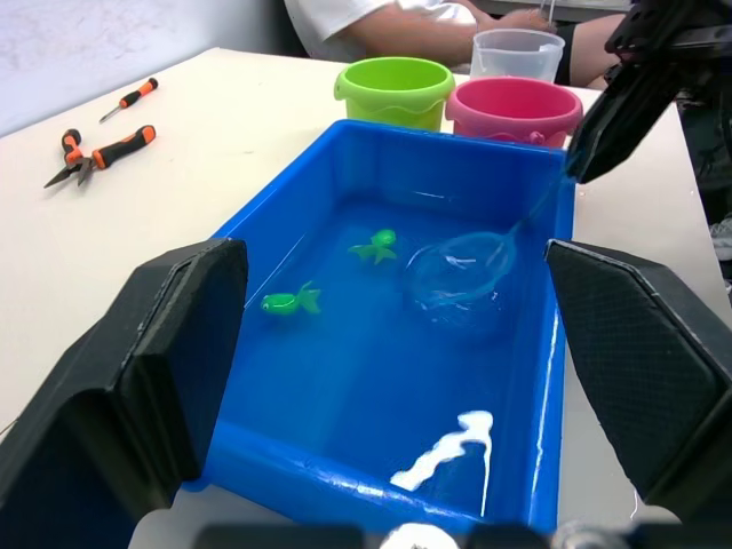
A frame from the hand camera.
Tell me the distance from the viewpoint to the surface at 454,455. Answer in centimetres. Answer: 20.9
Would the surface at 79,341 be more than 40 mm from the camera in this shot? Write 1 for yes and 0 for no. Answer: 1
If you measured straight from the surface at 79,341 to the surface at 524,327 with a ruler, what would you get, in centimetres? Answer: 24.1
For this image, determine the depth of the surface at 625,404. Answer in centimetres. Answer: 7.1
